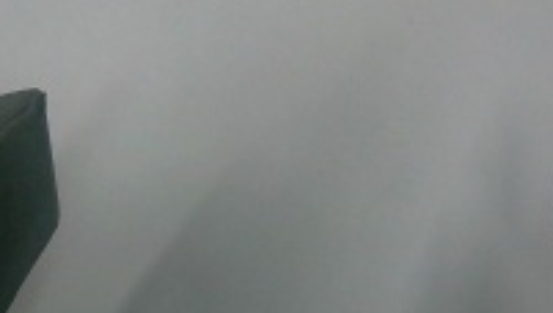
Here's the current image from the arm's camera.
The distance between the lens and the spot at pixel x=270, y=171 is 0.126 metres.
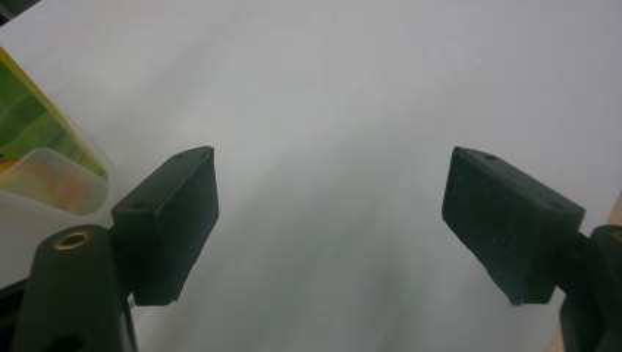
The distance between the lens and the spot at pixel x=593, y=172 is 0.130 metres.
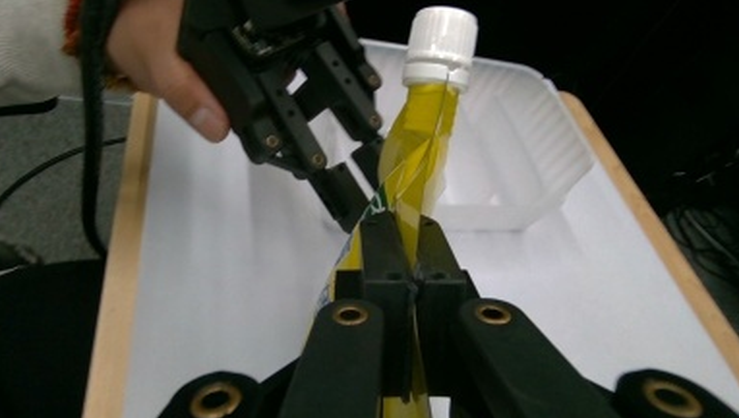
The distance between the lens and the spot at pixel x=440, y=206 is 0.335 metres.
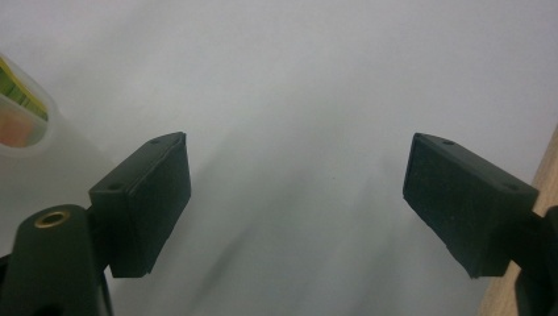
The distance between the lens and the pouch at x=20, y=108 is 0.118 metres.
